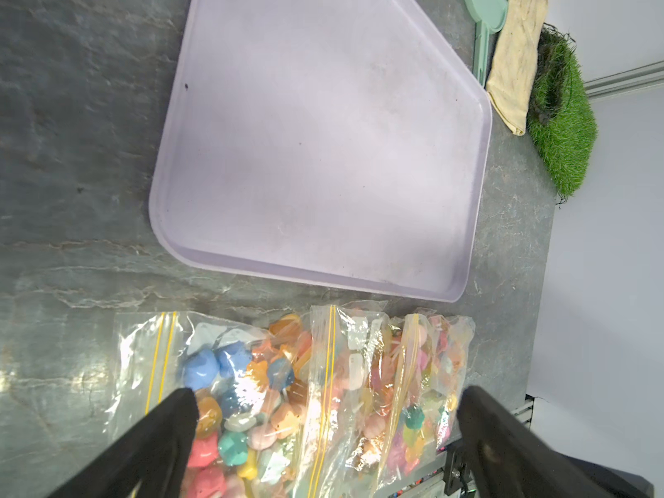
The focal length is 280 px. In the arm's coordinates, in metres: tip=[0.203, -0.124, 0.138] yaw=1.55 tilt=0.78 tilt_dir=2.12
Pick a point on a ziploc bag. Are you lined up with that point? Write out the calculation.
Ziploc bag: at (347, 330)
Going straight down, the gripper lands at: (216, 322)
Gap right in the picture ≈ 0.107 m
Gap up in the picture ≈ -0.028 m
Picture right, in the arm's axes = (cos(yaw), sin(yaw)) = (cos(1.55), sin(1.55)) = (0.021, 1.000)
Picture up, in the arm's axes = (-sin(yaw), cos(yaw)) = (-1.000, 0.021)
Move = gap right × picture right + gap up × picture up = 0.107 × (0.021, 1.000) + (-0.028) × (-1.000, 0.021) = (0.030, 0.106) m
Target = tip + move = (0.203, -0.124) + (0.030, 0.106) = (0.233, -0.018) m
Distance to move = √(0.030² + 0.106²) = 0.110 m
Lined up (within 0.02 m)? 0.110 ≥ 0.02, so no
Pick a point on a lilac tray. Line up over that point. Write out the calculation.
Lilac tray: at (322, 156)
Going straight down, the gripper lands at: (216, 322)
Gap right in the picture ≈ 0.095 m
Gap up in the picture ≈ 0.109 m
Picture right, in the arm's axes = (cos(yaw), sin(yaw)) = (cos(1.55), sin(1.55)) = (0.021, 1.000)
Picture up, in the arm's axes = (-sin(yaw), cos(yaw)) = (-1.000, 0.021)
Move = gap right × picture right + gap up × picture up = 0.095 × (0.021, 1.000) + 0.109 × (-1.000, 0.021) = (-0.107, 0.097) m
Target = tip + move = (0.203, -0.124) + (-0.107, 0.097) = (0.096, -0.027) m
Distance to move = √((-0.107)² + 0.097²) = 0.144 m
Lined up to begin with (within 0.02 m)? 0.144 ≥ 0.02, so no
